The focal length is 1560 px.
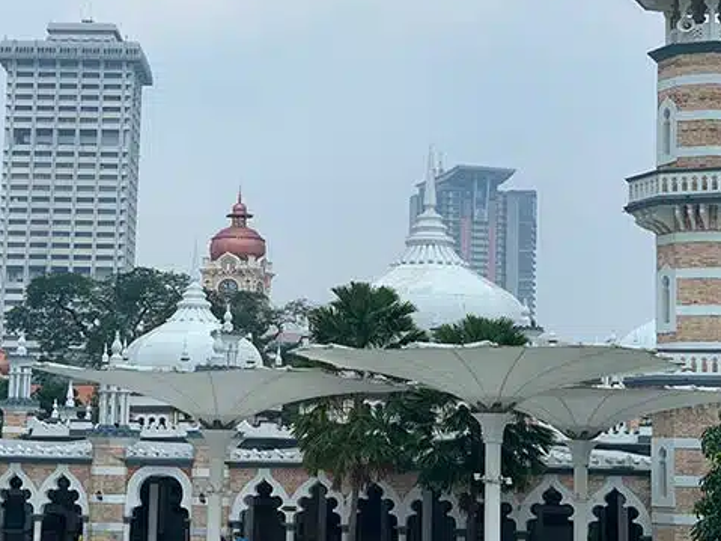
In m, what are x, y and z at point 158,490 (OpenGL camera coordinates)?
(-6.67, -7.28, -51.27)

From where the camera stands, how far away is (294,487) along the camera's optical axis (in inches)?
1843

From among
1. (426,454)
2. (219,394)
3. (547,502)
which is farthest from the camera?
(547,502)

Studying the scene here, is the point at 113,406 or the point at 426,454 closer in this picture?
the point at 426,454

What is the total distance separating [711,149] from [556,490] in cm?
1044

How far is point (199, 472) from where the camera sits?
47.6 metres

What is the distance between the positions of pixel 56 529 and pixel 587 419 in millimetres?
25671

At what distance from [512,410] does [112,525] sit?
2007 cm

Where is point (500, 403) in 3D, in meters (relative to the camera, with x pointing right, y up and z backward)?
(2.68, -2.54, -30.04)

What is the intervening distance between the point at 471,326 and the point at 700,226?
6.40 metres

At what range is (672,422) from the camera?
3916cm

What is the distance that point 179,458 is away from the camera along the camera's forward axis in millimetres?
48056

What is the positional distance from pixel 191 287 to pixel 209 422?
31747mm

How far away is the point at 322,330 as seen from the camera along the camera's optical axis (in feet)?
132

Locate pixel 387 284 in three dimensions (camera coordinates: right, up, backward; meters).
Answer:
(1.04, -0.52, -60.25)

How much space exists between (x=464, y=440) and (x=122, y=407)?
15.2 metres

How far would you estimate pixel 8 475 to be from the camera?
161 feet

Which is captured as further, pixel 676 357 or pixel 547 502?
pixel 547 502

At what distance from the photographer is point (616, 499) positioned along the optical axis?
43.4 m

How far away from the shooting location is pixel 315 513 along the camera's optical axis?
2018 inches

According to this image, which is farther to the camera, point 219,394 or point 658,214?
point 658,214

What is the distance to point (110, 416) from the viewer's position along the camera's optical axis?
1951 inches

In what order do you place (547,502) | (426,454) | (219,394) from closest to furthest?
(219,394) → (426,454) → (547,502)
